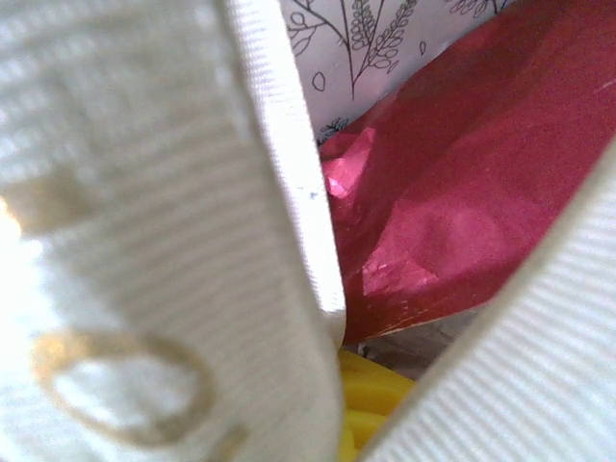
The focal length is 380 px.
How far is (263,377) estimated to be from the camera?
0.06 metres

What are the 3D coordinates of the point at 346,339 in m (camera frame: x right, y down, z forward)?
(0.009, 0.027, 0.093)

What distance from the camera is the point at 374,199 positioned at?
0.09 metres

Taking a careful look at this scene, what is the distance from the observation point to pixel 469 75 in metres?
0.09

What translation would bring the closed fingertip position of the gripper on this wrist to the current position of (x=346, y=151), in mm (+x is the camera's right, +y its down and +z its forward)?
(7, -55, 5)

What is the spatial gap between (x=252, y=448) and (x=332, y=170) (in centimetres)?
6.5

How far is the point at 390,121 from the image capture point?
0.309ft

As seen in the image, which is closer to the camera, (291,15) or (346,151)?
(291,15)

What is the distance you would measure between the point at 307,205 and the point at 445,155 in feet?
0.10

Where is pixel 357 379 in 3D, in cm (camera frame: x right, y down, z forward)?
(0.9, 3.0, 7.5)

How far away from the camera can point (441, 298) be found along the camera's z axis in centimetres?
8.2

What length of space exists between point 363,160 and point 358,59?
0.02 metres

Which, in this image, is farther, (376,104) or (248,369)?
(376,104)

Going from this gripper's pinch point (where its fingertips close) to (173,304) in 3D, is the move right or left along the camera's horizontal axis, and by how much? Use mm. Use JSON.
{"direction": "left", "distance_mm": 22}

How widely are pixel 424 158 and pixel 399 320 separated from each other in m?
0.04

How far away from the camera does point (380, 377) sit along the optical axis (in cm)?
7.5

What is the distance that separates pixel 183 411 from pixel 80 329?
0.02m

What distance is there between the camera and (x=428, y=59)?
0.10 metres

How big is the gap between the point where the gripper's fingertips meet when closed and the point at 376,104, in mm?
71

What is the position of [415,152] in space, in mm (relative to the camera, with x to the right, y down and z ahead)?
(24, -18, 86)

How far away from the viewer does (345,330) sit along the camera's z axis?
9.2 centimetres

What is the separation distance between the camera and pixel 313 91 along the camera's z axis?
0.284ft

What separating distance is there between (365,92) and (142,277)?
0.235 feet

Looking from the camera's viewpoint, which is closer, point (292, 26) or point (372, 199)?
point (292, 26)
